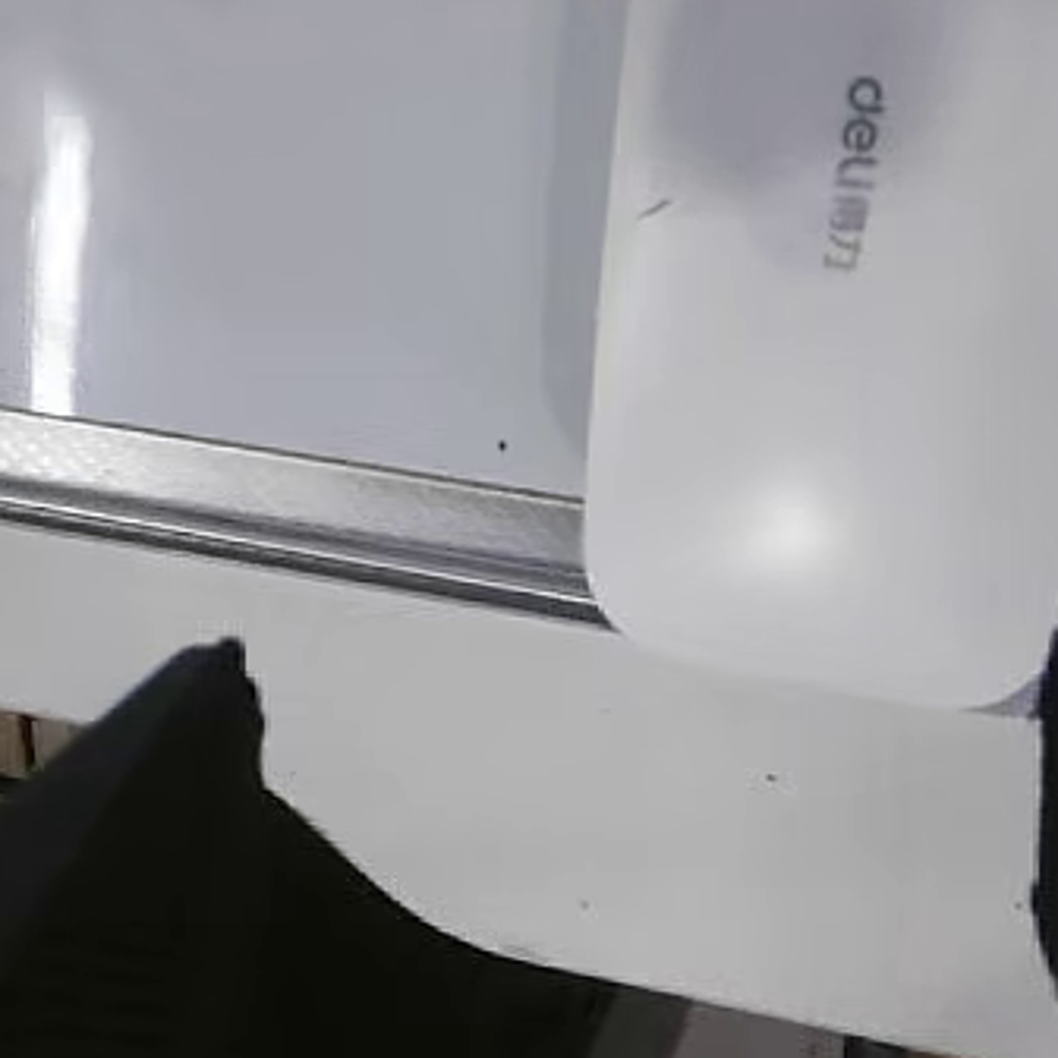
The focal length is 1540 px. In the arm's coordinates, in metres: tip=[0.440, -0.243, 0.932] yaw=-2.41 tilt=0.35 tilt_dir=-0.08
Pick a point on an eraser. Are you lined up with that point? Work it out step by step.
Eraser: pixel (886, 187)
Going straight down, the gripper lands at: (774, 514)
Offset right in the picture ≈ 0.013 m
Offset up in the picture ≈ 0.040 m
Picture right, in the arm's axes = (cos(yaw), sin(yaw)) = (cos(-2.41), sin(-2.41)) = (-0.744, -0.668)
Picture up, in the arm's axes = (-sin(yaw), cos(yaw)) = (0.668, -0.744)
Move = offset right · picture right + offset up · picture up = 0.013 · (-0.744, -0.668) + 0.040 · (0.668, -0.744) = (0.017, -0.038) m
New position = tip + move = (0.440, -0.243) + (0.017, -0.038) = (0.457, -0.281) m
Length of the move = √(0.017² + (-0.038)²) = 0.042 m
Lined up (within 0.02 m)? 0.042 ≥ 0.02, so no
